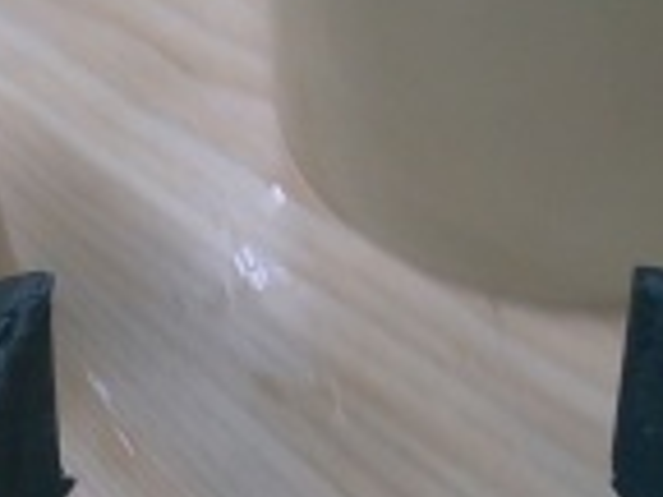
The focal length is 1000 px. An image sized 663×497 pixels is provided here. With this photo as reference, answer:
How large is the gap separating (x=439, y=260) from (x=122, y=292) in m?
0.064

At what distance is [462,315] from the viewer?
0.195m

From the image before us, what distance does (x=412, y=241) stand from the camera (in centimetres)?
19.7

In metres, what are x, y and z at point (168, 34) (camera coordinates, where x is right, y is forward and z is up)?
(-0.041, 0.249, 0.054)

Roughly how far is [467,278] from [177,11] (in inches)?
4.33

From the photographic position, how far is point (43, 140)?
0.746ft

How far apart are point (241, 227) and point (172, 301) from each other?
2.3 cm

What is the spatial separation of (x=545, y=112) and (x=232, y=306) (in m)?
0.074

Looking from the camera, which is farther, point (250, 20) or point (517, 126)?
point (250, 20)

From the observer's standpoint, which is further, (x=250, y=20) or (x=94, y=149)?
(x=250, y=20)

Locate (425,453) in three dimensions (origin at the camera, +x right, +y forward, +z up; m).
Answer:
(0.016, 0.178, -0.036)

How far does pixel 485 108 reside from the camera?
0.158 meters

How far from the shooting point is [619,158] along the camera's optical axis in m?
0.160

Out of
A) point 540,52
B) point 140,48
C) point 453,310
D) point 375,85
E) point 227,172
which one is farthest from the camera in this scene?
point 140,48

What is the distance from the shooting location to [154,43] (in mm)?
247

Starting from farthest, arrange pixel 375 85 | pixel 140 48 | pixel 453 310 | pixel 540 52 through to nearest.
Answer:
pixel 140 48
pixel 453 310
pixel 375 85
pixel 540 52

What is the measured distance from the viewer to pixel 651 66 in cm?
14.4

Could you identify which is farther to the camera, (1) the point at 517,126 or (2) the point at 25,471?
(1) the point at 517,126

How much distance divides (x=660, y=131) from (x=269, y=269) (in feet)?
0.268

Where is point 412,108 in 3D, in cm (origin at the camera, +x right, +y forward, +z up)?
(1.3, 16.7, 2.3)

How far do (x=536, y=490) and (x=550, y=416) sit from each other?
0.048ft

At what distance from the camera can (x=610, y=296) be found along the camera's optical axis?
18.9 cm

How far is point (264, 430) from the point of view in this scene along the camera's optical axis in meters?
0.181
